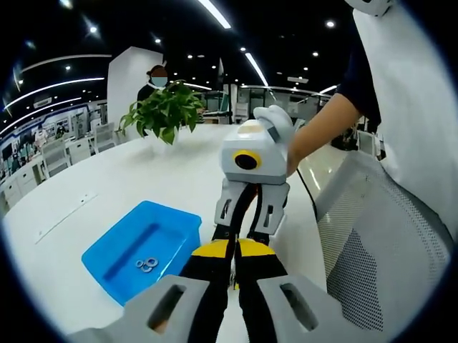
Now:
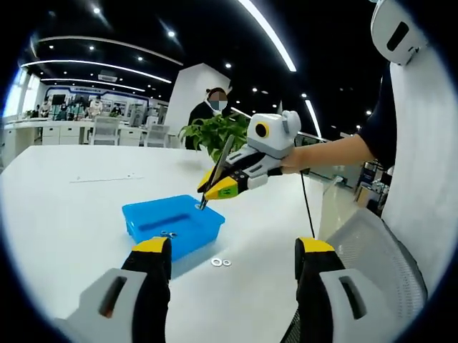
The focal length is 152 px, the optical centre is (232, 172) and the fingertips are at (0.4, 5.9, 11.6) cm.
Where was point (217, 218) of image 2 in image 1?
[192, 219]
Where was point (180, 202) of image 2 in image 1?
[142, 213]
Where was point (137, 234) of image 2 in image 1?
[105, 286]
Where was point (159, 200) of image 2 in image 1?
[118, 223]
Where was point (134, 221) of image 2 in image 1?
[98, 271]
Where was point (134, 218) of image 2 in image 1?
[98, 265]
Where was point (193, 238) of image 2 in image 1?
[176, 256]
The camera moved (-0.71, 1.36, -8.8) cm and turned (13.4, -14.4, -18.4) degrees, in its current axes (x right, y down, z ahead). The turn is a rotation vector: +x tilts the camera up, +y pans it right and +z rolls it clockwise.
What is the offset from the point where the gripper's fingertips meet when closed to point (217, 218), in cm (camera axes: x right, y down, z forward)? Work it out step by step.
In image 1: (192, 219)
Lens distortion: small
Corrected for the turn = (192, 219) rotated by (-13.4, 14.4, 18.4) degrees = (210, 248)
Parallax in y = 248 - 218 = 30 px
Pixels from centre = 248 - 172 = 76 px
Depth = (focal length × move down - pixels from centre × move ahead) / parallax = (152 × 1.36 - 76 × (-8.8)) / 30 = (206.72 - (-668.8)) / 30 = 875.52 / 30 = 29.2 cm
Right of the camera ≈ -3.0 cm
Down from the camera ≈ 9.2 cm
Offset = (right, down, depth) - fingertips = (-3.0, 9.2, 29.2) - (0.4, 5.9, 11.6) = (-3.4, 3.3, 17.6) cm
Would the fingertips close on that exact spot? no
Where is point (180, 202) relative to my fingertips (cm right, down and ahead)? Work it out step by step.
In image 1: (142, 213)
Lens distortion: noticeable, but triangulation still works here
Corrected for the turn = (142, 213) rotated by (-13.4, 14.4, 18.4) degrees = (170, 222)
Parallax in y = 222 - 202 = 20 px
Pixels from centre = 222 - 172 = 50 px
Depth = (focal length × move down - pixels from centre × move ahead) / parallax = (152 × 1.36 - 50 × (-8.8)) / 20 = (206.72 - (-440)) / 20 = 646.72 / 20 = 32.3 cm
Right of the camera ≈ -11.6 cm
Down from the camera ≈ 6.8 cm
Offset = (right, down, depth) - fingertips = (-11.6, 6.8, 32.3) - (0.4, 5.9, 11.6) = (-12.0, 0.9, 20.7) cm
Would the fingertips close on that exact spot? no
